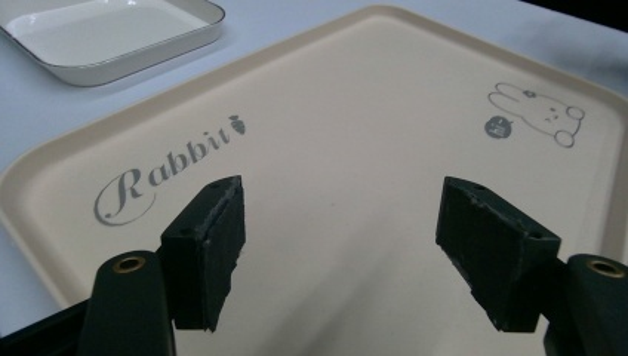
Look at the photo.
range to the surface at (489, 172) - 8.5 inches
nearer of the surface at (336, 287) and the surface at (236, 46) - the surface at (336, 287)
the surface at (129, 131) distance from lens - 8.1 inches
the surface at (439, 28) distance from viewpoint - 13.5 inches
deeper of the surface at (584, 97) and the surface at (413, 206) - the surface at (584, 97)
